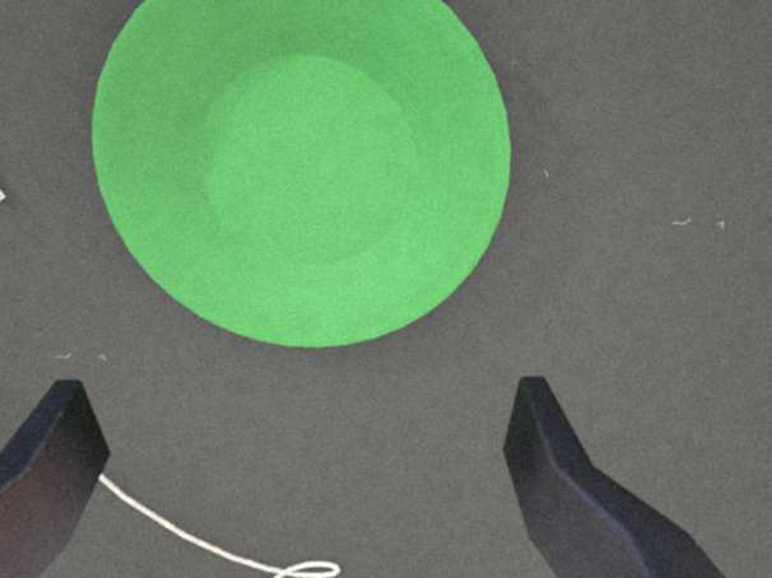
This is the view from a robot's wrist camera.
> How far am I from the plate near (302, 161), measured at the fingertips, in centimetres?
My estimate: 13.4cm.
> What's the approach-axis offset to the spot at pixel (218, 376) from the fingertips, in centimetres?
Roughly 13.4cm ahead of the tips.
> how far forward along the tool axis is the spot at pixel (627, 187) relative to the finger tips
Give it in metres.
0.138m or so.
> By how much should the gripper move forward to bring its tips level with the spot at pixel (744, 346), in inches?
5.4in in the pointing direction.
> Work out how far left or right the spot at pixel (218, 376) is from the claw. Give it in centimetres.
6.3cm left, approximately.
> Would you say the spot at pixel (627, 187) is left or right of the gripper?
That's right.
